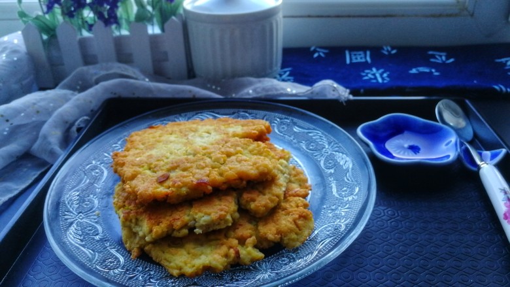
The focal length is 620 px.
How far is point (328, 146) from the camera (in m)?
0.457
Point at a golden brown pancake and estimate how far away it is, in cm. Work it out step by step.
Location: (195, 158)
Endpoints: (114, 170), (282, 151)
Apparent size = sqrt((282 - 114)^2 + (170 - 151)^2) = 169 px
True size: about 11.3 cm
Distance from the camera = focal length * true size / apparent size = 620 * 11.3 / 169 = 41.5 cm
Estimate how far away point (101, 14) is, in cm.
55.5
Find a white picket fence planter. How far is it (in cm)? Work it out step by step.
Location: (108, 51)
Endpoints: (28, 53), (185, 48)
Apparent size = sqrt((185 - 28)^2 + (53 - 48)^2) = 157 px
True size: about 14.6 cm
Distance from the camera = focal length * true size / apparent size = 620 * 14.6 / 157 = 57.7 cm
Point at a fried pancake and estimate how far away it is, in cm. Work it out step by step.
Location: (239, 236)
Endpoints: (163, 266), (308, 210)
Apparent size = sqrt((308 - 163)^2 + (266 - 210)^2) = 155 px
True size: about 9.3 cm
Distance from the camera = focal length * true size / apparent size = 620 * 9.3 / 155 = 37.2 cm
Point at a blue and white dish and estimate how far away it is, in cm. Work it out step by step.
Location: (410, 139)
Endpoints: (357, 131), (457, 147)
Apparent size = sqrt((457 - 357)^2 + (147 - 131)^2) = 101 px
True size: about 7.7 cm
Distance from the camera = focal length * true size / apparent size = 620 * 7.7 / 101 = 47.3 cm
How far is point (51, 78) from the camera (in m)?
0.595
